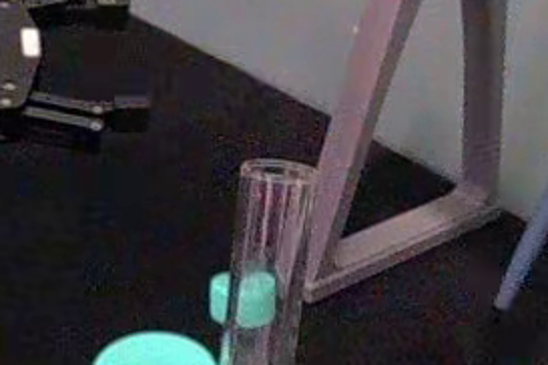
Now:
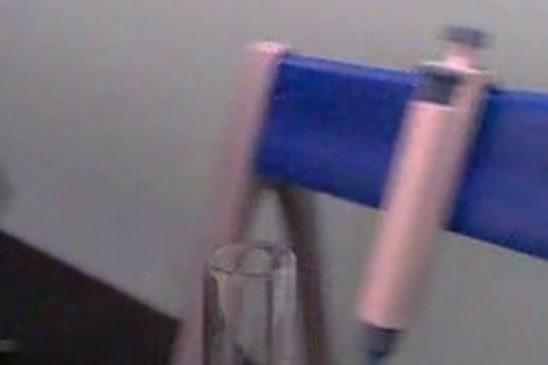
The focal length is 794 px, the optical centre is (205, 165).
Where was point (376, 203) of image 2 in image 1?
out of view
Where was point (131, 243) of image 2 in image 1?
[270, 26]
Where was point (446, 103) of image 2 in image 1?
out of view
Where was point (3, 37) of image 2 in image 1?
out of view
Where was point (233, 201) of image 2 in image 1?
out of view
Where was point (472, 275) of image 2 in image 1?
out of view
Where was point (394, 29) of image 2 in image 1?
out of view
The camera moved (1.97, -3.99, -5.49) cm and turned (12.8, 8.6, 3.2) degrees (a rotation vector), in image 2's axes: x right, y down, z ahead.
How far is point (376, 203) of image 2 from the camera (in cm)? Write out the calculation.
Match in image 1: out of view, so can't triangulate
Depth: about 39.0 cm
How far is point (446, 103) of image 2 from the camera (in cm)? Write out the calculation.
Match in image 1: out of view, so can't triangulate
Depth: about 33.8 cm
